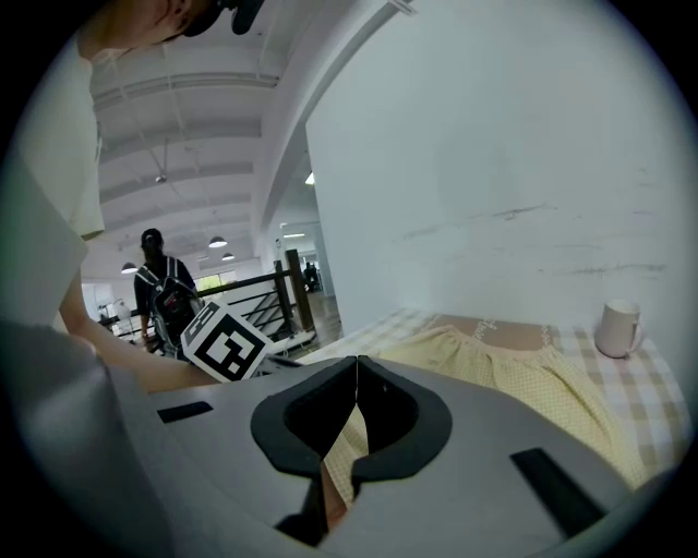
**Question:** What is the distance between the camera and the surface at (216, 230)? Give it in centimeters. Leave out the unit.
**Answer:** 441

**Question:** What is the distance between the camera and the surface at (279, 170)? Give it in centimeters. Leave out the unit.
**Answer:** 160

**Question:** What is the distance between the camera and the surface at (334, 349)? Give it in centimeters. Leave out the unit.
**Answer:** 45

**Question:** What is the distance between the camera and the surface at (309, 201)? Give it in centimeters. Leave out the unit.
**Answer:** 438

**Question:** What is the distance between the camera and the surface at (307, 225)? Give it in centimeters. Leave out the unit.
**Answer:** 453

